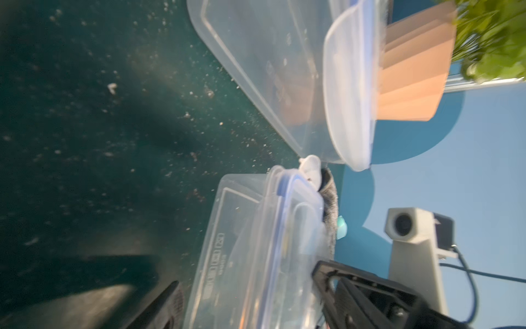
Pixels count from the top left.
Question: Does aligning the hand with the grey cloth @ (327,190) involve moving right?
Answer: Yep

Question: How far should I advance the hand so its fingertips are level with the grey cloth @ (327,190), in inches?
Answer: 8.8 in

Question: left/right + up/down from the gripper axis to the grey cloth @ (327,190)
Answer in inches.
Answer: Right by 4.8 in and down by 3.1 in

